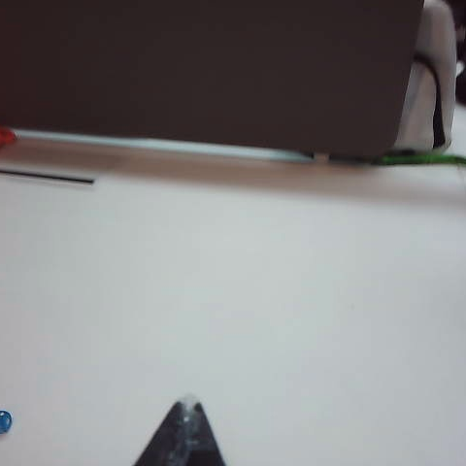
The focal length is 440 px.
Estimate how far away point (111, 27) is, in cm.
63.1
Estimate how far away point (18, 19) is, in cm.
65.6
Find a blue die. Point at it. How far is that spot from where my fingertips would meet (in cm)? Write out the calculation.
Where the fingertips would meet: at (187, 403), depth ~ 9.6 cm
Blue die: at (0, 422), depth ~ 31.8 cm
Ahead = object depth - fingertip depth = 31.8 - 9.6 = 22.2 cm
Right of the fingertips ~ -15.5 cm
Down from the fingertips ~ 10.0 cm
Total distance = sqrt(ahead**2 + right**2 + down**2) = sqrt(22.2**2 + (-15.5)**2 + 10.0**2) = 28.9 cm
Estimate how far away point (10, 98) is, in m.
0.739
